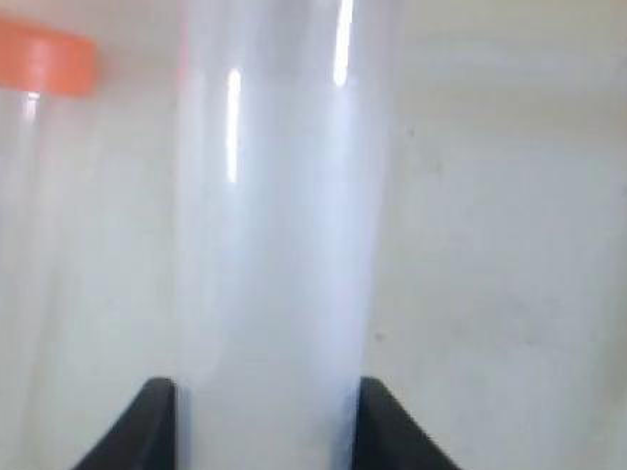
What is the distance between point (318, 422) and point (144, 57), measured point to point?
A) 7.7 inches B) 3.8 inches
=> B) 3.8 inches
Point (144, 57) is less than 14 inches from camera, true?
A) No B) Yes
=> B) Yes
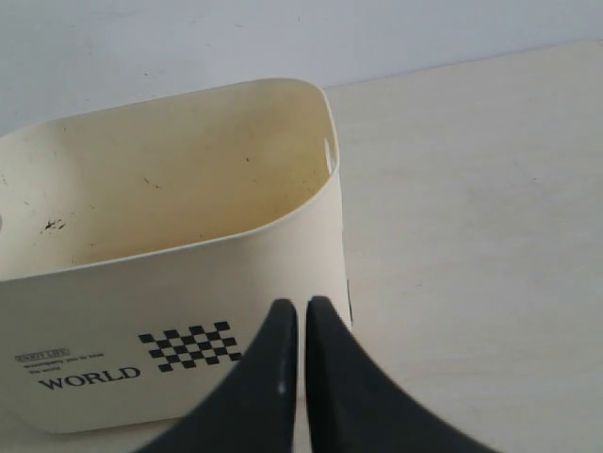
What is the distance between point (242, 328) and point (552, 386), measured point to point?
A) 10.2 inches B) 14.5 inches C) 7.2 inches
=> C) 7.2 inches
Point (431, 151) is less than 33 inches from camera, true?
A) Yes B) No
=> A) Yes
